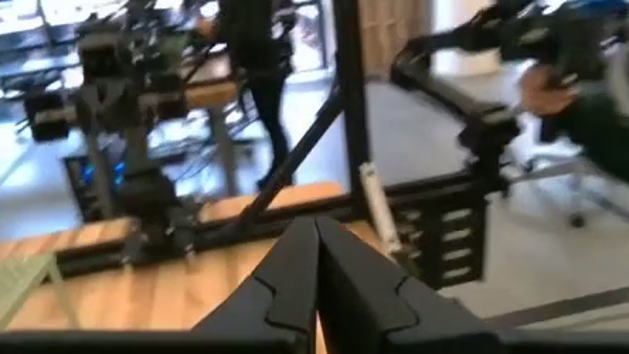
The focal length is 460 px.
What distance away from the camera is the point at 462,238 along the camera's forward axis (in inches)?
35.03

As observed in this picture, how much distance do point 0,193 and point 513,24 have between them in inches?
148.29

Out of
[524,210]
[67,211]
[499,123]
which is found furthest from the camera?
[67,211]

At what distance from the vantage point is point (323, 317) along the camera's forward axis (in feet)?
0.306

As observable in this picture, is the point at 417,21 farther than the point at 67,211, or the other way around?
the point at 417,21

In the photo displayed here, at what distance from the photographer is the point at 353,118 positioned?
756 mm

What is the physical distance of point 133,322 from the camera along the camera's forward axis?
644mm

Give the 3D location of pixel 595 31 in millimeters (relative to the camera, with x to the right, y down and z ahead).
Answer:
(374, -195, 636)

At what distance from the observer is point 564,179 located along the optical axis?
8.872ft

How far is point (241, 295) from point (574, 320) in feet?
6.534

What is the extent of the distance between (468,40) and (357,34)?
183mm

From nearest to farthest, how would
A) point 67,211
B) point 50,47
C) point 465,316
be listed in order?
point 465,316 → point 67,211 → point 50,47

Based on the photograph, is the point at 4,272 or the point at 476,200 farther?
the point at 476,200

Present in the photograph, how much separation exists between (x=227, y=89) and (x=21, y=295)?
5.437 ft

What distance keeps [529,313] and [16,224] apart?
289.9 centimetres

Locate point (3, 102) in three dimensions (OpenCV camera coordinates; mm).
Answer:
(-2998, -714, 4128)

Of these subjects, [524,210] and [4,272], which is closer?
[4,272]

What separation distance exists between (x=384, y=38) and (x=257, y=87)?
3.356 meters

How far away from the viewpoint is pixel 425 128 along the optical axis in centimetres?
369.9

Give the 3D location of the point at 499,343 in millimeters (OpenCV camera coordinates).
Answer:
(14, 13, 37)

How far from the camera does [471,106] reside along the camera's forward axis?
0.844 meters

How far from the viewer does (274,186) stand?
0.780 m

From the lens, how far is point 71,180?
2.537 m
